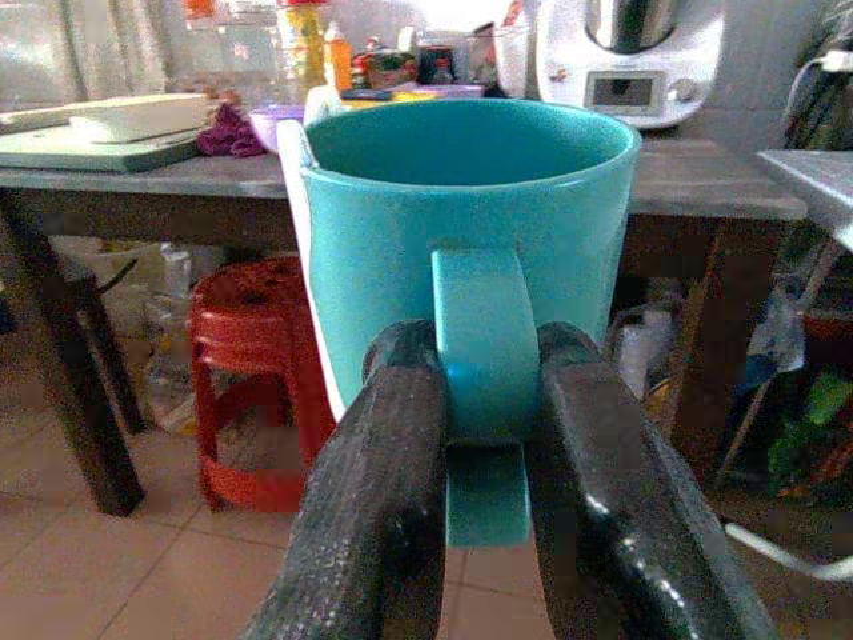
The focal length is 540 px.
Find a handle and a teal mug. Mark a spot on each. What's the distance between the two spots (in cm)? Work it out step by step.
Handle: at (484, 312), depth ≈ 8.2 cm
Teal mug: at (469, 214), depth ≈ 9.1 cm
Difference in the image plane ≈ 1.7 cm
Depth difference = 9.1 − 8.2 = 0.9 cm
Distance = √(difference in the image plane² + depth difference²) = √(1.7² + 0.9²) = 1.9 cm
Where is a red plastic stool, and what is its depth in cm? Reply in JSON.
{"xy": [249, 319], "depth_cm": 90.2}
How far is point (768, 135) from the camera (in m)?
1.07
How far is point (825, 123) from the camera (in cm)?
92.6
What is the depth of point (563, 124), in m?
0.15
